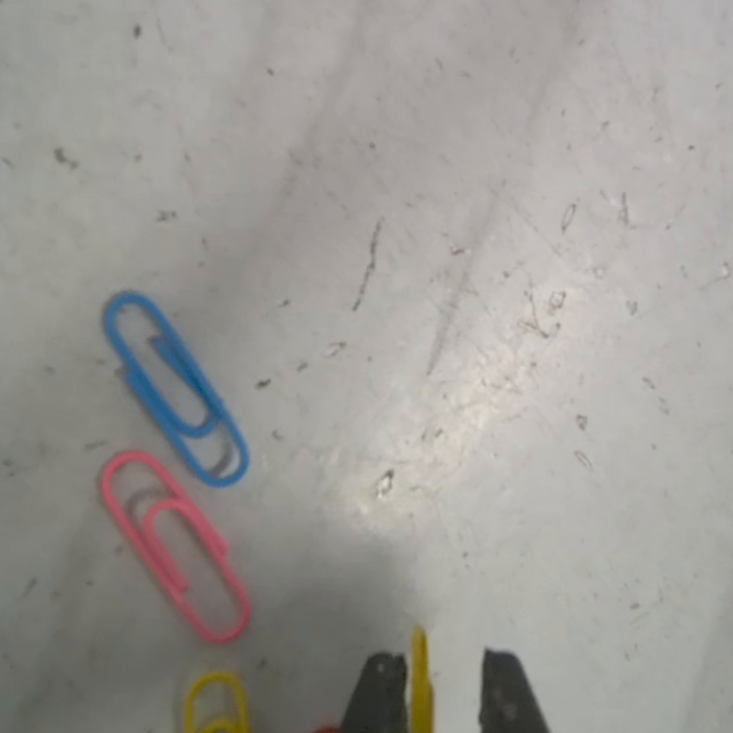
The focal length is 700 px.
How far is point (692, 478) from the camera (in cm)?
13.4
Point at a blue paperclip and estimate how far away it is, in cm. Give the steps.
Location: (167, 343)
Edge pixels: (113, 298), (234, 482)
Apparent span = √((234 - 113)² + (482 - 298)²) = 220 px
True span ≈ 2.8 cm
Distance = focal length × true span / apparent span = 700 × 2.8 / 220 = 8.9 cm
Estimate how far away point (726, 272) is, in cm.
13.7
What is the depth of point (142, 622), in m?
0.092
